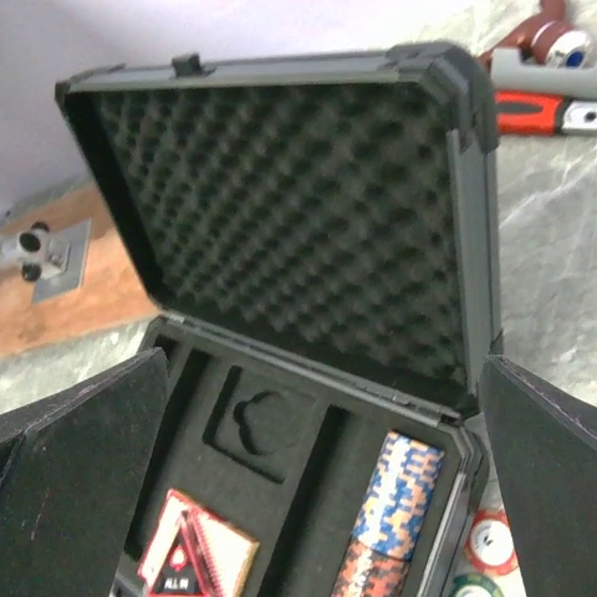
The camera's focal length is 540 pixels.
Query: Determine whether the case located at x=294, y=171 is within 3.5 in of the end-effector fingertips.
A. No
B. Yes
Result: A. No
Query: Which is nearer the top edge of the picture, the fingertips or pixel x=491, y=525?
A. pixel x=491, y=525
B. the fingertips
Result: B. the fingertips
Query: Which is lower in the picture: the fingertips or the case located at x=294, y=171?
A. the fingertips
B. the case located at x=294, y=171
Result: A. the fingertips
